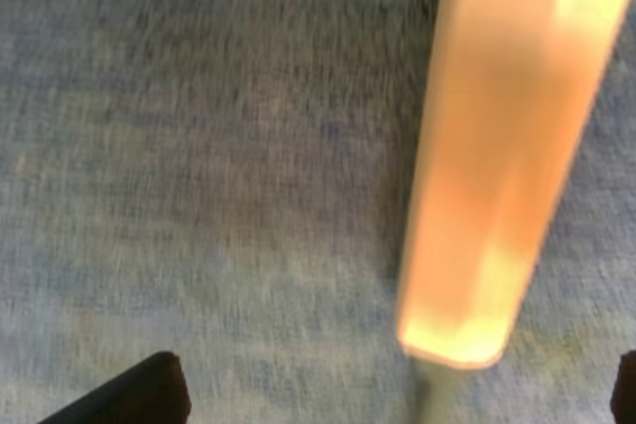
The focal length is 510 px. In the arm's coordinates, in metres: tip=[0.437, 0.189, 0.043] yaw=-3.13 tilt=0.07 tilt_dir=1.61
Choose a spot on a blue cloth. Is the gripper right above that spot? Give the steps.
Blue cloth: pixel (164, 63)
Spot straight below the gripper: (397, 261)
Gap right in the image ≈ -0.054 m
Gap up in the image ≈ 0.048 m
Image right, in the arm's axes = (cos(yaw), sin(yaw)) = (cos(-3.13), sin(-3.13)) = (-1.000, -0.012)
Image up, in the arm's axes = (-sin(yaw), cos(yaw)) = (0.012, -1.000)
Move = gap right × image right + gap up × image up = -0.054 × (-1.000, -0.012) + 0.048 × (0.012, -1.000) = (0.055, -0.047) m
New position = tip + move = (0.437, 0.189) + (0.055, -0.047) = (0.492, 0.142) m
Length of the move = √(0.055² + (-0.047)²) = 0.072 m
Lined up (within 0.02 m)? 0.072 ≥ 0.02, so no
